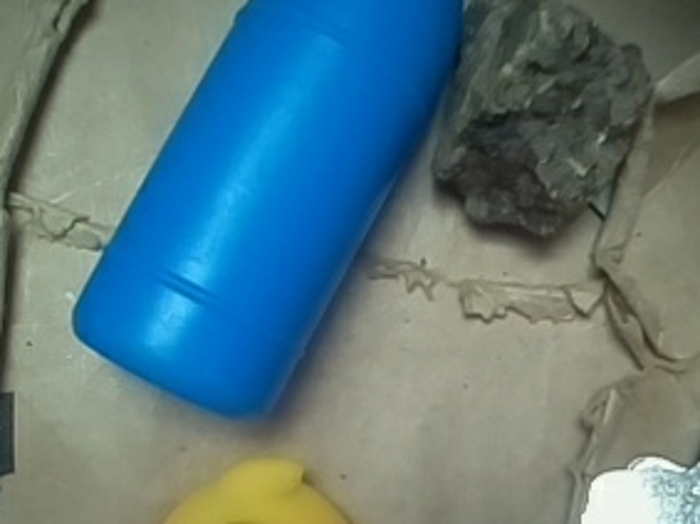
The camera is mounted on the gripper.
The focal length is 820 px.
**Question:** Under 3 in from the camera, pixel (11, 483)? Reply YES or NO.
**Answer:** NO

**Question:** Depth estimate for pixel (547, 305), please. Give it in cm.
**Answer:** 14.2 cm

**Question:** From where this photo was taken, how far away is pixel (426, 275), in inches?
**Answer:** 5.6 in

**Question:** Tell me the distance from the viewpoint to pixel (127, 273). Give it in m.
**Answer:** 0.114 m

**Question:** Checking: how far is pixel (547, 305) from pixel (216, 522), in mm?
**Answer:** 67 mm

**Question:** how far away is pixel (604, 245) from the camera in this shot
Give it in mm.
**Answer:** 141 mm

